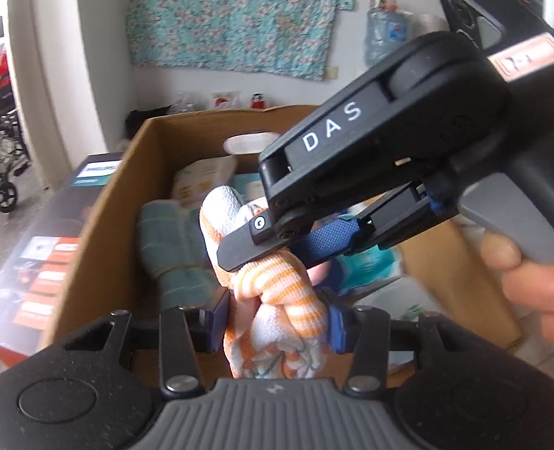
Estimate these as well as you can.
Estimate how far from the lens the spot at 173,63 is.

Approx. 164.8cm.

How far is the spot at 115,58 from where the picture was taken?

Approx. 140.5cm.

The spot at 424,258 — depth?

Approx. 26.1cm.

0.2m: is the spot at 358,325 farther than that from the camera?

No.

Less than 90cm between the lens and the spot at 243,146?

Yes.

